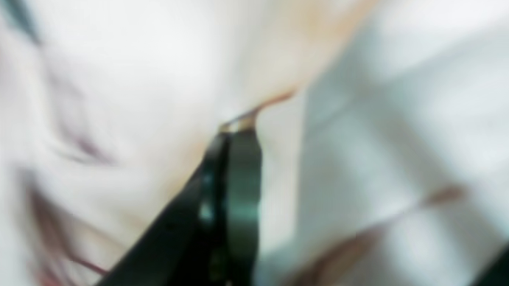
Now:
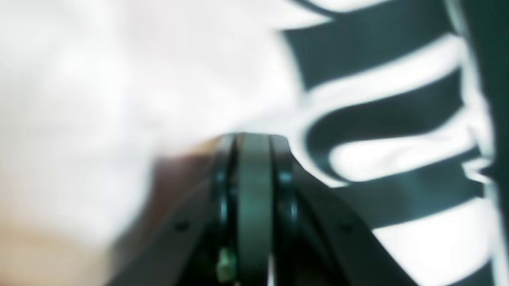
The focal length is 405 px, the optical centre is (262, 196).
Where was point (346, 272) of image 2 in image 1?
on the gripper
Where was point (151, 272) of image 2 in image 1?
on the gripper
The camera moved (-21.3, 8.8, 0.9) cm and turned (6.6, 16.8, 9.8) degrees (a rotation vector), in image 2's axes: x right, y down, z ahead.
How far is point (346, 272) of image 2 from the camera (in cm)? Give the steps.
Match in image 1: it moves with the camera, so can't triangulate
Depth: about 7.0 cm
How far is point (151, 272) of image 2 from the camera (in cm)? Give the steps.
Match in image 1: it moves with the camera, so can't triangulate
Depth: about 7.2 cm
